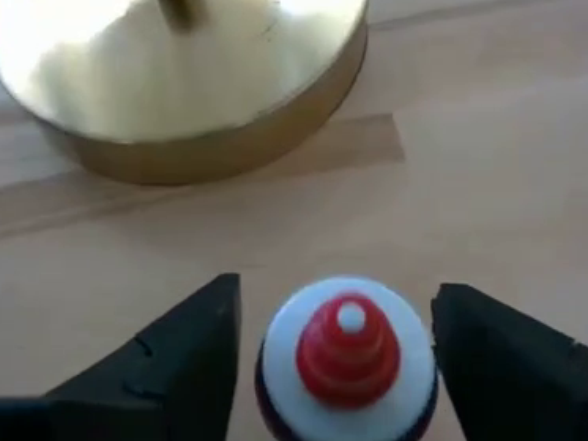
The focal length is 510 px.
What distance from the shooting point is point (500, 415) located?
0.258 ft

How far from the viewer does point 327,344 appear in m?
0.079

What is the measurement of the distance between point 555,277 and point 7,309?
0.200 m

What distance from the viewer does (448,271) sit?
0.601ft

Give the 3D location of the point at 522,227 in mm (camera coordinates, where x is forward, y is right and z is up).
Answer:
(187, 84, -3)

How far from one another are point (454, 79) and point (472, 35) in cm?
2.6

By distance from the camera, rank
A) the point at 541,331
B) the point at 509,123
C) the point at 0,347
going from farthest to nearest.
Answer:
the point at 509,123, the point at 0,347, the point at 541,331

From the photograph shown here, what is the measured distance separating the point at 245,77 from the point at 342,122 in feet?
0.154

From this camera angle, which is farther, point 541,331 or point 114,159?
point 114,159

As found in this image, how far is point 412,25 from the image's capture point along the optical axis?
228 mm

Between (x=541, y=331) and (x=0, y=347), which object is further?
(x=0, y=347)

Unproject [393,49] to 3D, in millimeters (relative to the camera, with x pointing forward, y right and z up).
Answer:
(224, 44, 76)

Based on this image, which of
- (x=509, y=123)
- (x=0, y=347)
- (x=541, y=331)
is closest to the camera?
(x=541, y=331)

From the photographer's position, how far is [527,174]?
196 mm

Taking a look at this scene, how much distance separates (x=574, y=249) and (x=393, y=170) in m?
0.071

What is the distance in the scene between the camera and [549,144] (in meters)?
0.200

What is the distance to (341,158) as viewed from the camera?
0.204 metres

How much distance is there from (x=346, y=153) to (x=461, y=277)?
0.214ft

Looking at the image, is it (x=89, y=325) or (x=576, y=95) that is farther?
(x=576, y=95)

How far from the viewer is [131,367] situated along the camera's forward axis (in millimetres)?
65

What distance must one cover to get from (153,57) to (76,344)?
0.360 feet

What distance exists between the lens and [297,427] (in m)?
0.082

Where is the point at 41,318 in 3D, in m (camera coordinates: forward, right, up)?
(0.187, -0.092, -0.036)
